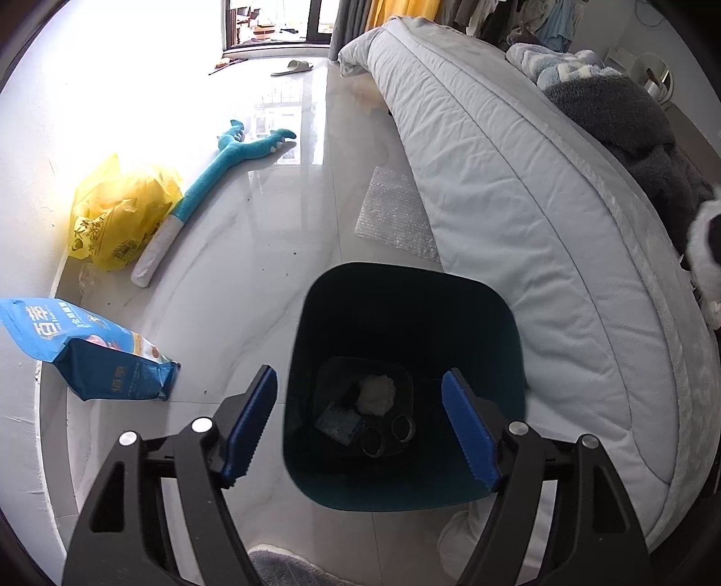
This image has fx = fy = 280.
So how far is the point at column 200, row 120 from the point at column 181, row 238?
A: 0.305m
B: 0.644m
B
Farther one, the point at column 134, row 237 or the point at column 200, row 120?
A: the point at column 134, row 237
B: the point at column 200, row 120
B
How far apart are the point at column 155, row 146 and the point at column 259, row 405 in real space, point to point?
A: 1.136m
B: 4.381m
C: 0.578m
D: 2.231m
A
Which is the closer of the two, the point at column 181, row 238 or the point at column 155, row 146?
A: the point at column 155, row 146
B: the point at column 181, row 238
B
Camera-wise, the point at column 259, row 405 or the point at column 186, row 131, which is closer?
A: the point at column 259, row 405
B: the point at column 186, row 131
A
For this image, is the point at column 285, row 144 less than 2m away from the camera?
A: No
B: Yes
B
